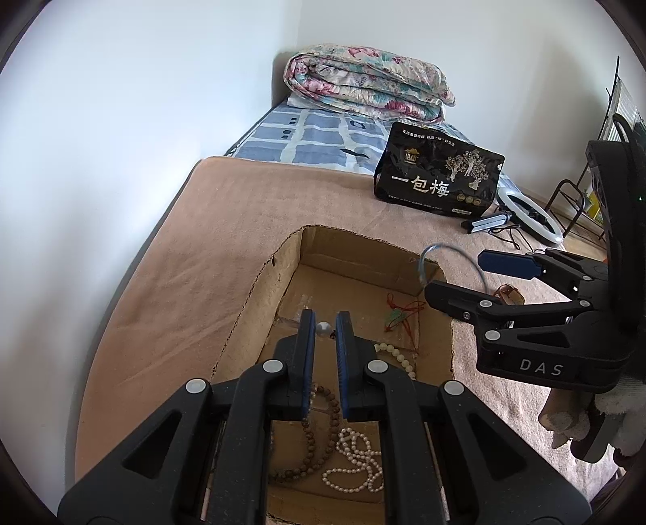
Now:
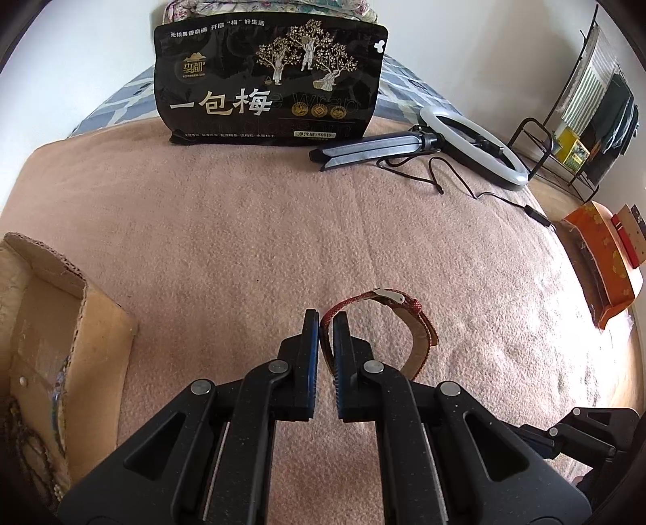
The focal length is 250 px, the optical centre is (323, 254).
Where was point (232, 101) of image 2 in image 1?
[429, 185]
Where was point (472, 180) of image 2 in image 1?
[531, 241]
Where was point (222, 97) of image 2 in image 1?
[425, 181]
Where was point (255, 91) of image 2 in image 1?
[442, 183]
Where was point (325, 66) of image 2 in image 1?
[475, 175]
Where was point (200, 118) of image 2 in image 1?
[407, 190]
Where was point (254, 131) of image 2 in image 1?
[432, 204]
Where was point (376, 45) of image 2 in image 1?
[498, 166]
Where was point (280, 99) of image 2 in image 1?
[453, 191]
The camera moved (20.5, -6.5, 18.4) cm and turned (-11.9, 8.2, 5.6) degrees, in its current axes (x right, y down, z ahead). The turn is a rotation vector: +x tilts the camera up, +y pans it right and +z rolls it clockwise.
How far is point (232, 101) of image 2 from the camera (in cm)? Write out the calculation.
In image 1: (429, 185)
Lens distortion: too large to triangulate
Estimated depth: about 20.5 cm
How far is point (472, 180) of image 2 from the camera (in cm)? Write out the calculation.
In image 1: (531, 241)
Lens distortion: too large to triangulate
Estimated depth: about 31.3 cm
